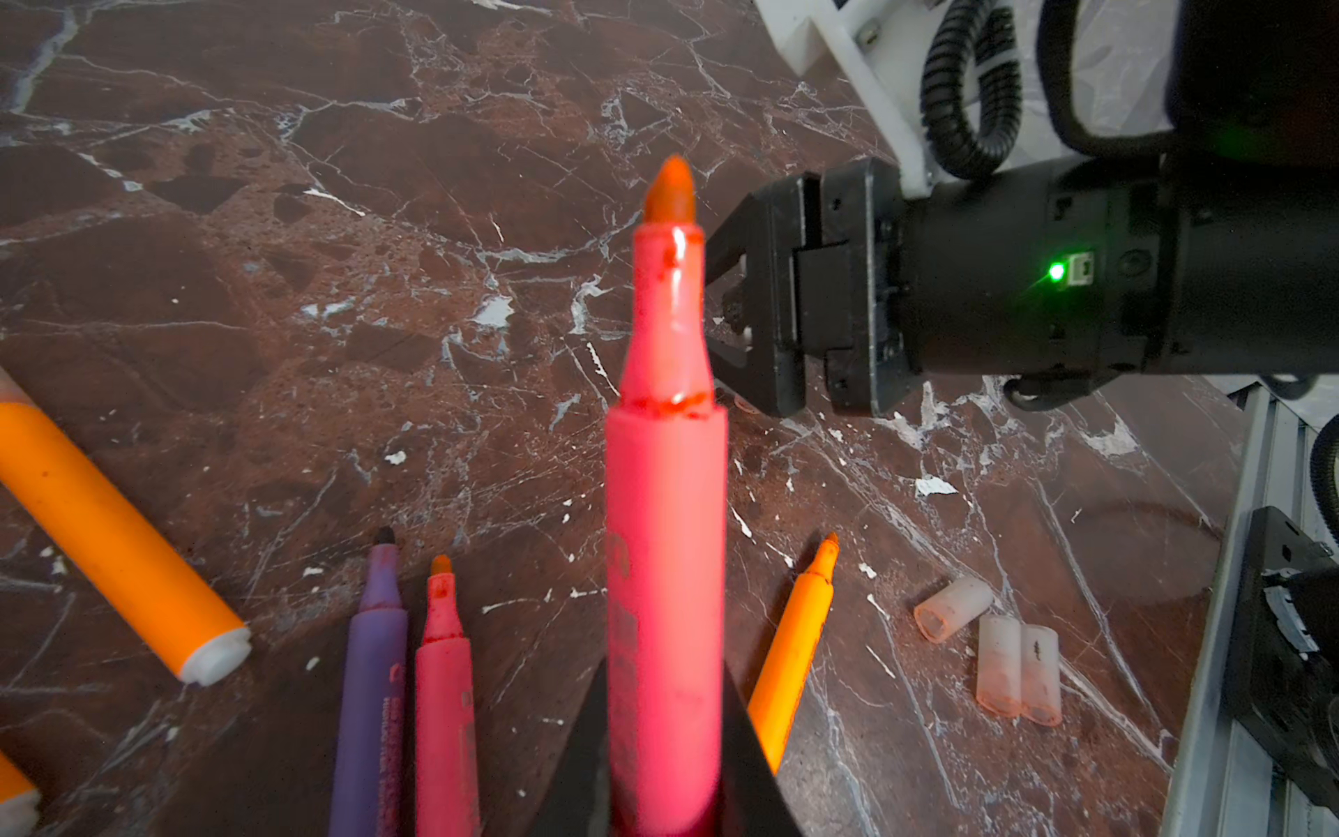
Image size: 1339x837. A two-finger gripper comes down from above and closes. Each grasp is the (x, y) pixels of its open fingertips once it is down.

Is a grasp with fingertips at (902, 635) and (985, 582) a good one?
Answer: Yes

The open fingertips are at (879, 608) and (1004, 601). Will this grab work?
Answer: No

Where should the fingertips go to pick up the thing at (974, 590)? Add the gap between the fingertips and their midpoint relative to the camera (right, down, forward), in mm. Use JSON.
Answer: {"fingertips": [[903, 640], [986, 580]], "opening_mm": 66, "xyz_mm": [129, 82, 216]}

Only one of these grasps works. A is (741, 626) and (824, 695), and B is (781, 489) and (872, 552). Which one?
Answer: A

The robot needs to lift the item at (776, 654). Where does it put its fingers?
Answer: [[760, 589], [835, 647]]

